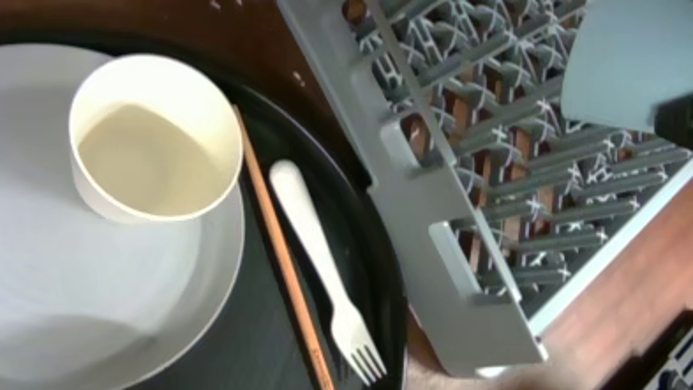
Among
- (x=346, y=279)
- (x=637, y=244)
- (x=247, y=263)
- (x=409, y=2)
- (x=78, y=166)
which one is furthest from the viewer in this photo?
(x=637, y=244)

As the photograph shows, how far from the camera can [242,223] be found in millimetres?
351

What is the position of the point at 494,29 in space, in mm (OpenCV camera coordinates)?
(131, -146, 506)

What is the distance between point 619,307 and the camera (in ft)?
1.81

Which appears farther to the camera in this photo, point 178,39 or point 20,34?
point 178,39

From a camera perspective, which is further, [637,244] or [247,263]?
[637,244]

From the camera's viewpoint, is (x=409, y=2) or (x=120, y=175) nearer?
(x=120, y=175)

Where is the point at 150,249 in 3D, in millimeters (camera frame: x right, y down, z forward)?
(-114, 33, 343)

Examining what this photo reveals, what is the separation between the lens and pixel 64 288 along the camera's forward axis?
0.32m

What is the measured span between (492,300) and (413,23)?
22.9 centimetres

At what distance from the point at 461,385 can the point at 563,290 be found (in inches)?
4.73

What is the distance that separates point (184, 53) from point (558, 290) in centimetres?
33.9

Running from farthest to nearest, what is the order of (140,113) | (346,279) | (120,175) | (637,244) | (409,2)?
(637,244)
(409,2)
(346,279)
(120,175)
(140,113)

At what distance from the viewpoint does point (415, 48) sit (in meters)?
0.46

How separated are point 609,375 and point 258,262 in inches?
14.61

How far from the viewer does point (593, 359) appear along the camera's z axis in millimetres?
520

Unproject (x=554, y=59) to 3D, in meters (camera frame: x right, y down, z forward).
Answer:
(0.196, -0.127, 0.533)

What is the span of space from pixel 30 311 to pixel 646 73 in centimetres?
33.6

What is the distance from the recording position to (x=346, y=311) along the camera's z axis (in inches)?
15.33

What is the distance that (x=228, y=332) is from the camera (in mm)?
357

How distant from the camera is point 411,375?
42.0cm

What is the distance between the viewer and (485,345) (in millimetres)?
382

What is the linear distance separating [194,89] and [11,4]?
0.14 metres
